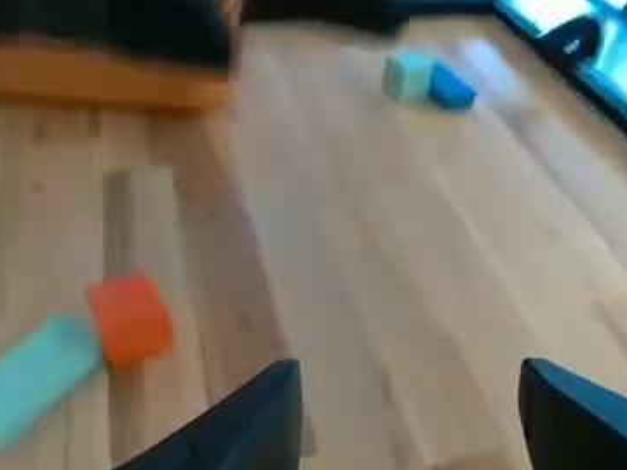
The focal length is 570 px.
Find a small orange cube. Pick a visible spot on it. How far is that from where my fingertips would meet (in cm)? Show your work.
Where the fingertips would meet: at (419, 382), depth ≈ 10.9 cm
Small orange cube: at (128, 307), depth ≈ 26.2 cm
Forward = object depth − fingertip depth = 26.2 − 10.9 = 15.3 cm
Right of the fingertips ≈ -12.0 cm
Down from the fingertips ≈ -0.9 cm
Distance = √(forward² + right² + down²) = √(15.3² + (-12.0)² + (-0.9)²) = 19.5 cm
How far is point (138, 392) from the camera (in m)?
0.264
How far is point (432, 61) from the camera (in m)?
0.470
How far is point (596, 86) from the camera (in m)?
0.507
